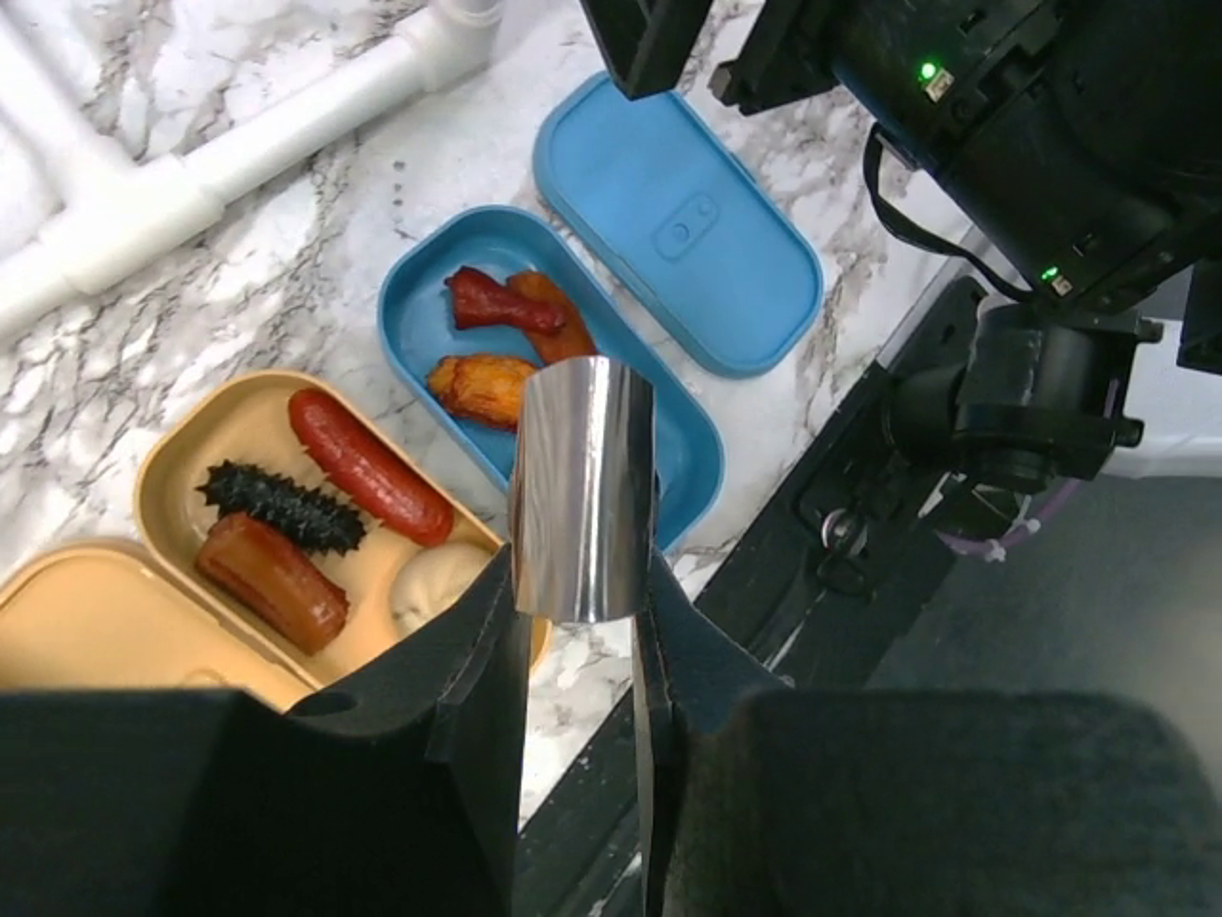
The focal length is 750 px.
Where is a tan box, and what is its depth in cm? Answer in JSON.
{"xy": [165, 478], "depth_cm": 32.7}
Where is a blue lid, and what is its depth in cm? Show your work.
Location: (678, 220)
Opposite edges: (569, 100), (793, 343)
Size in pixels = sqrt((793 - 569)**2 + (343 - 100)**2) = 330 px
Physical size ~ 18.4 cm
Distance from the camera = focal length * physical size / size in pixels = 750 * 18.4 / 330 = 41.8 cm
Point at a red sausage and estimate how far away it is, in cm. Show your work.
Location: (369, 465)
Opposite edges: (291, 401), (444, 539)
Size in pixels = sqrt((444 - 291)**2 + (539 - 401)**2) = 206 px
Physical size ~ 9.3 cm
Distance from the camera = focal length * physical size / size in pixels = 750 * 9.3 / 206 = 33.9 cm
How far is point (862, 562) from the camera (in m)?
0.45
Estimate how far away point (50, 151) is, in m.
0.31
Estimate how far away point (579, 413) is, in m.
0.11
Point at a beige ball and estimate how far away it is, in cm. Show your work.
Location: (430, 583)
Opposite edges: (393, 612), (475, 546)
Size in pixels = sqrt((475 - 393)**2 + (612 - 546)**2) = 105 px
Physical size ~ 4.9 cm
Distance from the camera = focal length * physical size / size in pixels = 750 * 4.9 / 105 = 35.0 cm
